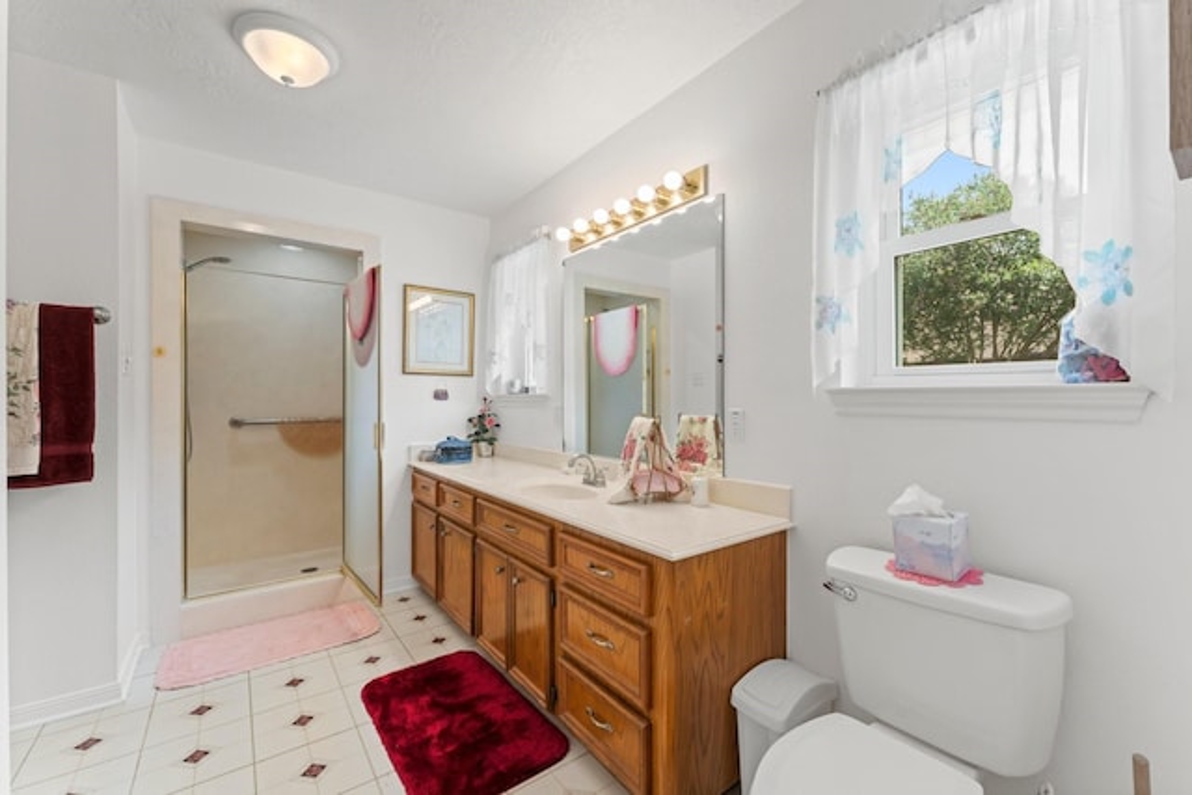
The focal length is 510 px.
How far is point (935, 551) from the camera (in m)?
1.196
